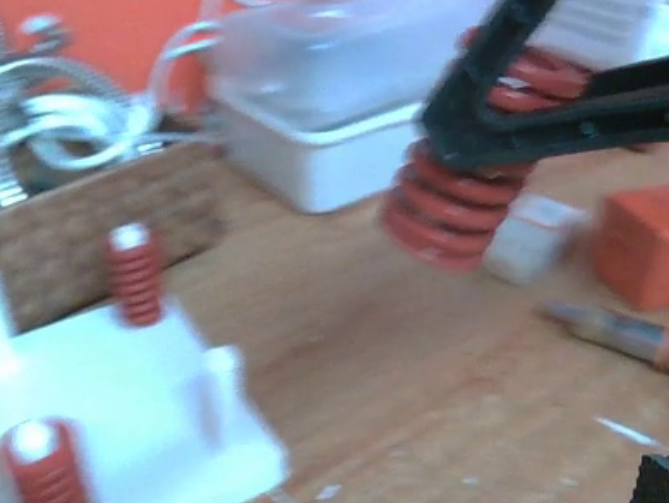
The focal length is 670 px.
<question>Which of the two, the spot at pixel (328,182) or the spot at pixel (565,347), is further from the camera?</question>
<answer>spot at pixel (328,182)</answer>
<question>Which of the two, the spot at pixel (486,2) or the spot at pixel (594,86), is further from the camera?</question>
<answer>spot at pixel (486,2)</answer>
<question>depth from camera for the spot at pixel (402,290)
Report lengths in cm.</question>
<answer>44.9</answer>
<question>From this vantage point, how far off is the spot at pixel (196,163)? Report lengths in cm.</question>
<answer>43.3</answer>
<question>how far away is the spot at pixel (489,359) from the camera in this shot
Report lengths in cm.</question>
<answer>39.3</answer>
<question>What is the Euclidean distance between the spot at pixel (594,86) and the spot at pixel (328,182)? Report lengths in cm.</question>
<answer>35.9</answer>
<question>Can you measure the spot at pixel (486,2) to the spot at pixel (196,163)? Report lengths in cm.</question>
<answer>29.0</answer>
